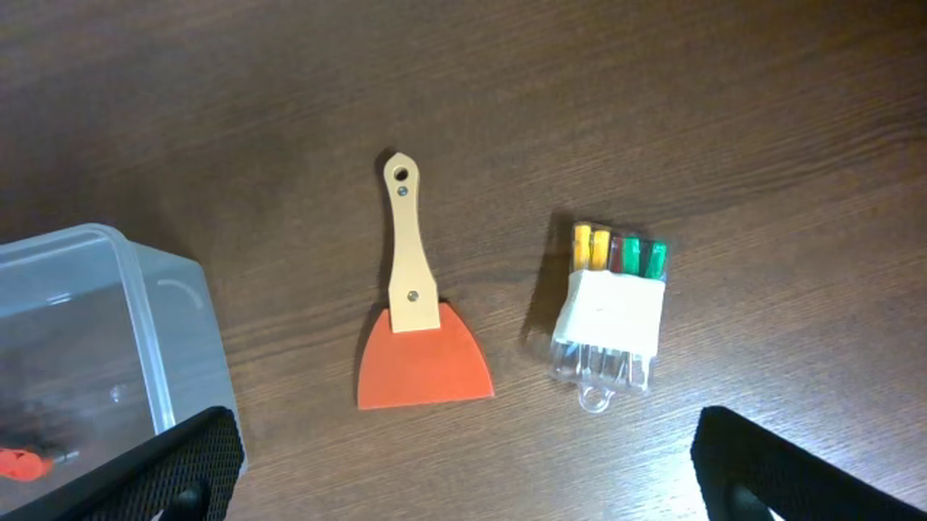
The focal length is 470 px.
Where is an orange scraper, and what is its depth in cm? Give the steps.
Position in the image: (423, 363)
Edge pixels: (401, 153), (426, 402)
Apparent size = √((426 - 401)² + (402 - 153)²) = 250 px
Physical size ≈ 18.2 cm
Depth = focal length × physical size / apparent size = 470 × 18.2 / 250 = 34.2 cm
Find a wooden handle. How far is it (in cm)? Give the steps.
Position in the image: (413, 288)
Edge pixels: (402, 153), (416, 331)
Apparent size = √((416 - 402)² + (331 - 153)²) = 179 px
Physical size ≈ 12.9 cm
Depth = focal length × physical size / apparent size = 470 × 12.9 / 179 = 33.9 cm
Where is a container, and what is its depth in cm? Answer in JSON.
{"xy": [113, 368], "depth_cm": 35.1}
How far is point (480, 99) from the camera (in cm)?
36.6
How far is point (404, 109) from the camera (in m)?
0.366
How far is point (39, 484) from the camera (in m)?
0.343
